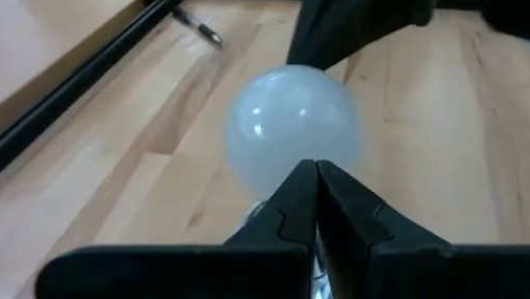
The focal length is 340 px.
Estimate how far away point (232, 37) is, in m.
0.460
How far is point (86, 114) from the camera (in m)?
0.358
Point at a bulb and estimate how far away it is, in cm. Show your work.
Location: (294, 123)
Endpoints: (226, 148), (354, 105)
Size in the image = sqrt((354 - 226)^2 + (148 - 105)^2) = 135 px
Real size: about 5.1 cm
Depth = focal length * real size / size in the image = 340 * 5.1 / 135 = 12.8 cm
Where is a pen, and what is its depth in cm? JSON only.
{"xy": [180, 14], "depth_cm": 50.9}
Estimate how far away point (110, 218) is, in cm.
26.5
